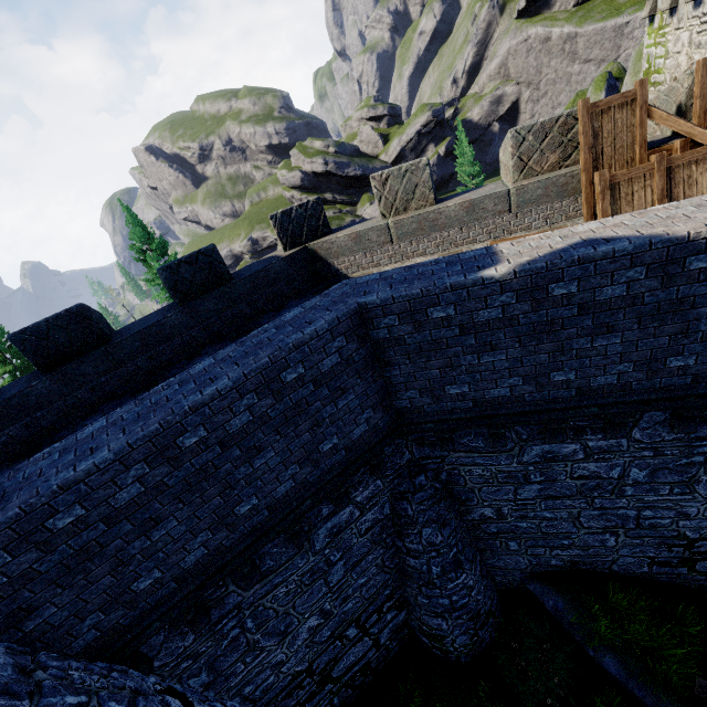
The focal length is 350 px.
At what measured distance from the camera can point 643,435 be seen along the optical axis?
647cm

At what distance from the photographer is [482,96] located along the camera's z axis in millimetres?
59750

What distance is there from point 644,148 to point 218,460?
9269 mm

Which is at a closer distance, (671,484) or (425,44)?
(671,484)

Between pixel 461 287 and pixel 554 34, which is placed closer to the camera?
pixel 461 287

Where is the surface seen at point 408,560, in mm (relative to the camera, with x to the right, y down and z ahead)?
(1326, 5022, 8570)

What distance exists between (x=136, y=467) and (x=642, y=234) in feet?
22.0

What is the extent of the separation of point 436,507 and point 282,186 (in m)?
65.6

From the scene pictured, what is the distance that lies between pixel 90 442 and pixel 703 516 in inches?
444

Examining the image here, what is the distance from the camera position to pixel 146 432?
165 inches

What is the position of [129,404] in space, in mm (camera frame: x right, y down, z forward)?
(-3031, 696, 4789)

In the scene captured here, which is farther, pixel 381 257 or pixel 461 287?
pixel 381 257

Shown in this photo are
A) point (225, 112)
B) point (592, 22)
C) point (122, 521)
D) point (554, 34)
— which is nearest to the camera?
point (122, 521)

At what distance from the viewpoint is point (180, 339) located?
26.3 feet

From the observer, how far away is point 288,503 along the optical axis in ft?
18.8

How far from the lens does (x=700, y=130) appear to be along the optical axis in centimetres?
619

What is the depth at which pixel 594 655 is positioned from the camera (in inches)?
340

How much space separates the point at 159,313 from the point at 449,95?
78.8m

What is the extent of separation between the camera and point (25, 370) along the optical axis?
116ft

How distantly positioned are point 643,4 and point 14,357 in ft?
267

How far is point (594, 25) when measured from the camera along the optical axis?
149 feet

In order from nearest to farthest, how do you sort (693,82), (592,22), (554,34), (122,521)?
(122,521), (693,82), (592,22), (554,34)

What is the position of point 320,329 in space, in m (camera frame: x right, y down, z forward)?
(-0.47, -0.34, 5.06)
